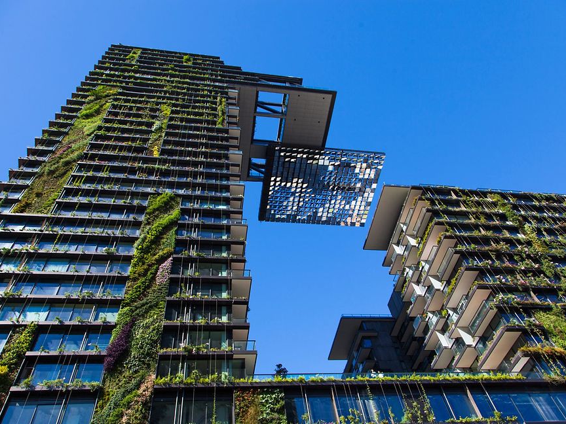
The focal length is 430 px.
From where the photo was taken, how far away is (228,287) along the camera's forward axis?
1273 inches

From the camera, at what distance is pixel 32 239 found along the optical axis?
108 feet

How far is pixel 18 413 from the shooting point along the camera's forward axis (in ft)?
72.1

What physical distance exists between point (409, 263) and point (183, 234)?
24.8 m

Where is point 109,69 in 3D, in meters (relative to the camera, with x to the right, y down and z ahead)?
(-27.15, -22.35, 66.31)

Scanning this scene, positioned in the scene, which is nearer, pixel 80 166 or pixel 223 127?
pixel 80 166

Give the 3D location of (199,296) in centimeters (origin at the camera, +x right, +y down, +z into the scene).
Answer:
(-605, 608, 3086)

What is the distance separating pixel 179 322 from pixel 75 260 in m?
10.2

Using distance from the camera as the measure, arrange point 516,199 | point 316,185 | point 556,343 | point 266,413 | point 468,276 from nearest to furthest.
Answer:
point 266,413 < point 556,343 < point 468,276 < point 516,199 < point 316,185

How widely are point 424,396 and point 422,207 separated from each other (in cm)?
2508

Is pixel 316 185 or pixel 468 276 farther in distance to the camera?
pixel 316 185

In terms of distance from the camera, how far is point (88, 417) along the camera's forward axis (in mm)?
22331

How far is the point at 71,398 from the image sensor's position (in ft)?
75.5

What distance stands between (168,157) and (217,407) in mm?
29339

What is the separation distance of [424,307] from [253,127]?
41.4 m

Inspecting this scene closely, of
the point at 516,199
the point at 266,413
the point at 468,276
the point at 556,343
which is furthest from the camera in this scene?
the point at 516,199

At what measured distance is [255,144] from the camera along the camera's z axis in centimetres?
7055

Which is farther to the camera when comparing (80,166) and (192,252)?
(80,166)

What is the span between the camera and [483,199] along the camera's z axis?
47.1 m

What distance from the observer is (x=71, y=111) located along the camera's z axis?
53.0 m

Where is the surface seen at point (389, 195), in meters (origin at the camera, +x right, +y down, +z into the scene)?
(12.05, -1.90, 48.76)

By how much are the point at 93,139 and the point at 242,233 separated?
2144 cm

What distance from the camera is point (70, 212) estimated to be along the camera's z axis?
36.5 meters
